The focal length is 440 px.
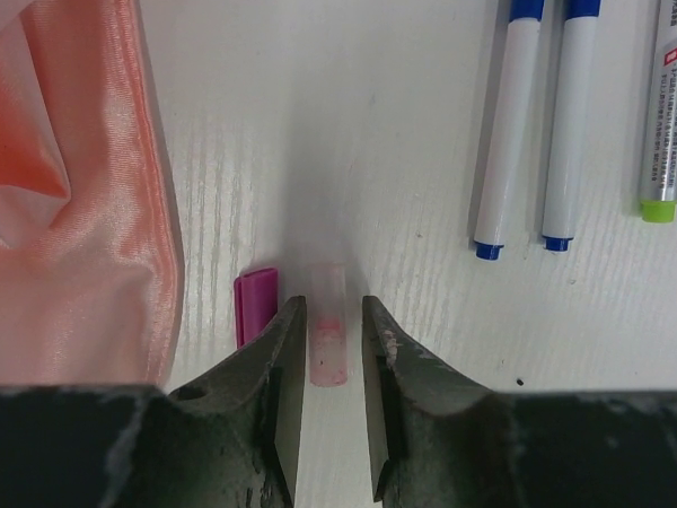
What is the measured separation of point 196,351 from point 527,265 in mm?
118

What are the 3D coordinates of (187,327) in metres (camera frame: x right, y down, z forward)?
(-0.051, 0.025, 0.150)

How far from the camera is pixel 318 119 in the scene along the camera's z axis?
137 mm

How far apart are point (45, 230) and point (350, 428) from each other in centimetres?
12.1

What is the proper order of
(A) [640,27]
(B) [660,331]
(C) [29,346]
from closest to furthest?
1. (C) [29,346]
2. (A) [640,27]
3. (B) [660,331]

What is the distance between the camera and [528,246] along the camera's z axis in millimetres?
151

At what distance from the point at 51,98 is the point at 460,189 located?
0.422ft

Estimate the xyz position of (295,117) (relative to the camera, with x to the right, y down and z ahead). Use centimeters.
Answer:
(-1.3, -4.2, 13.6)

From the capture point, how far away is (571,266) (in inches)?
6.05

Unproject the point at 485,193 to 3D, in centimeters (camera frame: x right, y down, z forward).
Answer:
(4.8, -2.0, 14.3)

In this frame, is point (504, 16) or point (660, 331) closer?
point (504, 16)

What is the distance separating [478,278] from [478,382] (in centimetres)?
4.0

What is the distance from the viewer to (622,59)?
13.8 cm

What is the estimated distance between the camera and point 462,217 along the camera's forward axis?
0.147 m

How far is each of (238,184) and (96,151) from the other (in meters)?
0.044

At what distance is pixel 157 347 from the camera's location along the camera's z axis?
14.4 cm

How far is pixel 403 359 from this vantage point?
9.1cm

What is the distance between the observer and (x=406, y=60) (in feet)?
0.440

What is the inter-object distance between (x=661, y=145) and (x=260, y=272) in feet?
0.442

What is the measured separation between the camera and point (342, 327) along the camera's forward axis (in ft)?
0.501

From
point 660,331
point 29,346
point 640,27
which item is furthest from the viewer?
point 660,331

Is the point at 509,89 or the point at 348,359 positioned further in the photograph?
the point at 348,359

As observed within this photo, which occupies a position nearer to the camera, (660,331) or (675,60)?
(675,60)
